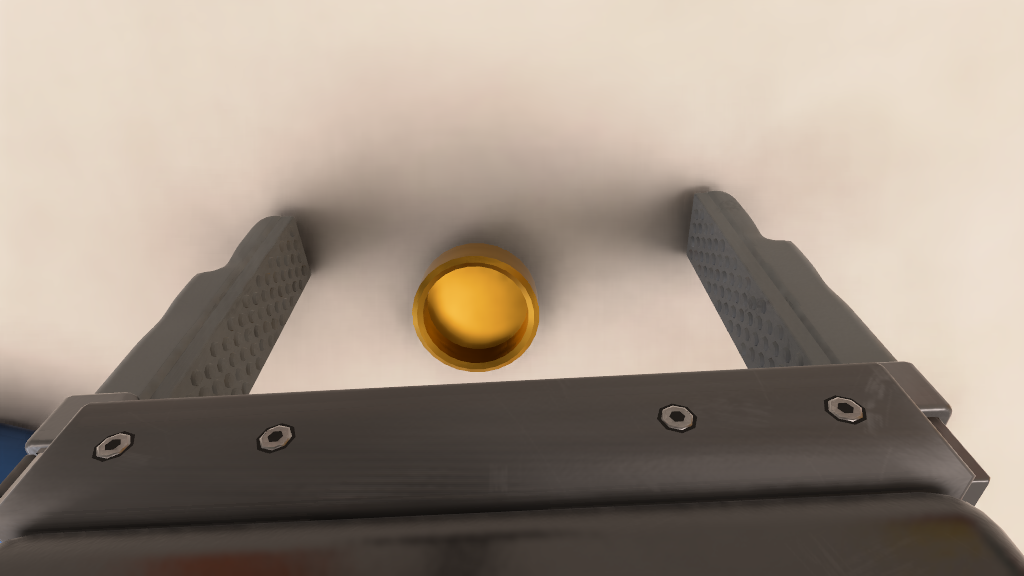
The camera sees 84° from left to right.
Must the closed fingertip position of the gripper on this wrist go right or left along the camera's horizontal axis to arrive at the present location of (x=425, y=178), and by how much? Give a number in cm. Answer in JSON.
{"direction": "left", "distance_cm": 1.9}

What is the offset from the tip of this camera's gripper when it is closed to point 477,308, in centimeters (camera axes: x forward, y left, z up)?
(0.7, 0.6, -2.1)

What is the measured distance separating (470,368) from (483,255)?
0.113ft

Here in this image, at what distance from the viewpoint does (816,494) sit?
0.207 feet

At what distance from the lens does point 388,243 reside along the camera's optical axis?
6.54 inches

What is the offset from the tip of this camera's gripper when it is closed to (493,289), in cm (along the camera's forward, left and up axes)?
(0.5, 0.1, -1.6)

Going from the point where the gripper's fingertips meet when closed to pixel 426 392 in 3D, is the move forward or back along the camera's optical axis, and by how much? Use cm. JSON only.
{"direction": "back", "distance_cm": 8.6}

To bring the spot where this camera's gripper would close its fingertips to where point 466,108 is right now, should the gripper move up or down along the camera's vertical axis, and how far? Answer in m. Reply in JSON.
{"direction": "up", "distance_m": 0.033}

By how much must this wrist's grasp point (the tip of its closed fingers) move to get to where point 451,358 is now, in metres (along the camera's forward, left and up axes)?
(0.003, 0.013, -0.036)

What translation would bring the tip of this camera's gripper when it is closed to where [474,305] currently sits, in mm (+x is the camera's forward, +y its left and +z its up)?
(7, 6, -20)

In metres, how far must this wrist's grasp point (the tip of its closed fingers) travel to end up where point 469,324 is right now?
0.029

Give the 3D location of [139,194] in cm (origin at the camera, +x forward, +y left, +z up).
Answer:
(16.1, 10.5, 2.6)

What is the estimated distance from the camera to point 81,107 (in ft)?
0.499

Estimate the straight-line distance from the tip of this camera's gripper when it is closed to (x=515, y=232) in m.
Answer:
0.006

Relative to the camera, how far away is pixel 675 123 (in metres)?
0.154

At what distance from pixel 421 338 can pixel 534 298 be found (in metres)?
0.034

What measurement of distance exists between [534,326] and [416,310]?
3.4 centimetres

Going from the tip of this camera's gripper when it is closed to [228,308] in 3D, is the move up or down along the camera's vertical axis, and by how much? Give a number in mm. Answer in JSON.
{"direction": "down", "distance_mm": 19}

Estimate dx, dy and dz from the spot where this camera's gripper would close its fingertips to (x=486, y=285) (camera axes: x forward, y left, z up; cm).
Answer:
(0.5, 0.3, -1.4)

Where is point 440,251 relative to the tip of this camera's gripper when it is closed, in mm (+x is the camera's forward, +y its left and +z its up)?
(4, 16, -4)
